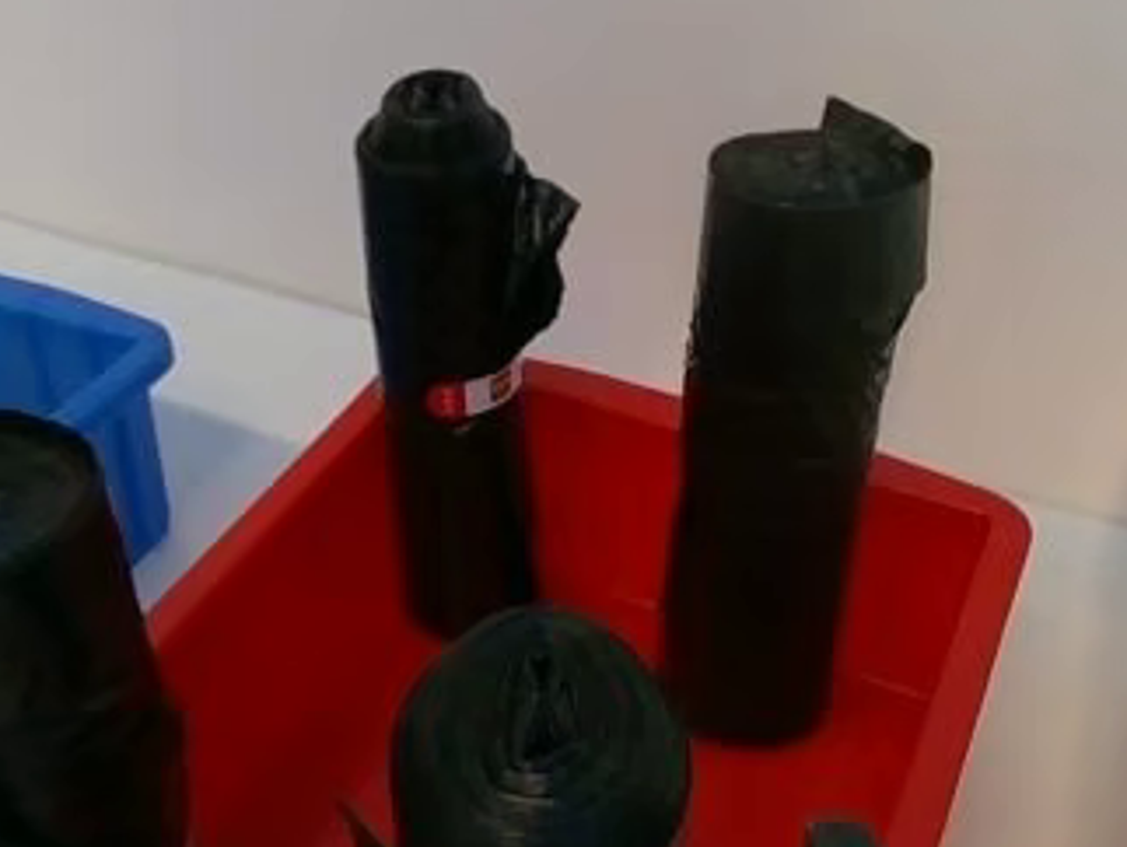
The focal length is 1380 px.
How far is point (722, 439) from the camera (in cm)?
31.5
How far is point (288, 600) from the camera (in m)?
0.357
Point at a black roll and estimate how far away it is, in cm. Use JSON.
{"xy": [813, 239], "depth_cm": 27.8}
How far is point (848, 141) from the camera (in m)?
0.295
